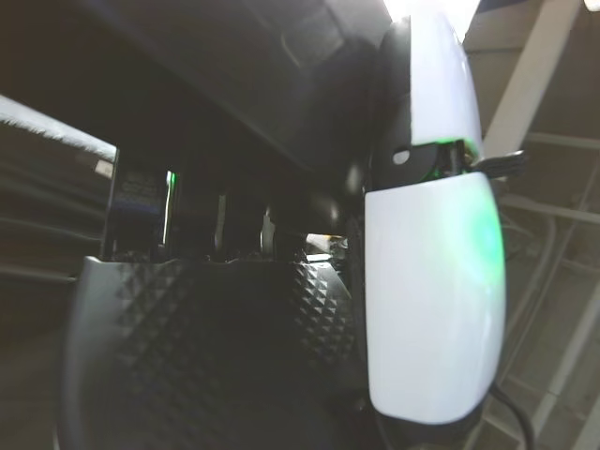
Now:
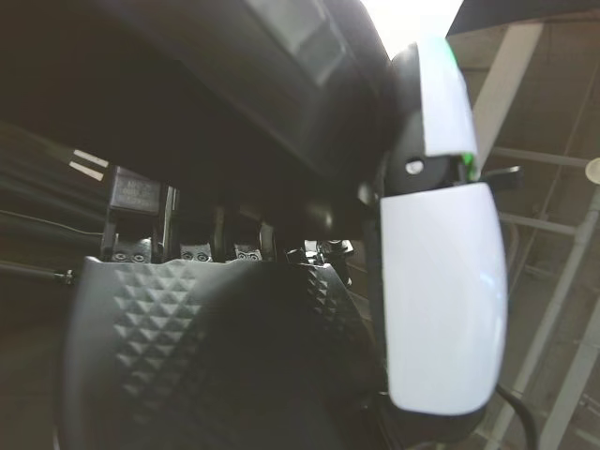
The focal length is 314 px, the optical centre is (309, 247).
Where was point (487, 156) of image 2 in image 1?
[520, 142]
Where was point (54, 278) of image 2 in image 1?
[67, 282]
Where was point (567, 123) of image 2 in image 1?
out of view
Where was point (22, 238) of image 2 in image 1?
[39, 242]
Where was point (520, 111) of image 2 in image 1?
[558, 92]
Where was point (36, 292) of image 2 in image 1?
[51, 297]
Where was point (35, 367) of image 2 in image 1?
[50, 372]
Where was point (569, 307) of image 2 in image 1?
out of view
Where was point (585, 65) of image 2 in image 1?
out of view
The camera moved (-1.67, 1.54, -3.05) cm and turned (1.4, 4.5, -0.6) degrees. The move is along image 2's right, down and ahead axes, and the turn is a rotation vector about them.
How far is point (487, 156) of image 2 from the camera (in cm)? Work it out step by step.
Same point in image 1: (520, 142)
Lens distortion: small
Without the rotation = (520, 142) rotated by (-1.4, -4.5, 0.6) degrees = (486, 157)
Shift in x = 486 - 487 = -1 px, too small to triangulate
Estimated depth: about 172.1 cm
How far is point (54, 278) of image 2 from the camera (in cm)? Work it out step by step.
Same point in image 1: (67, 282)
Lens distortion: too large to triangulate
Estimated depth: about 49.0 cm
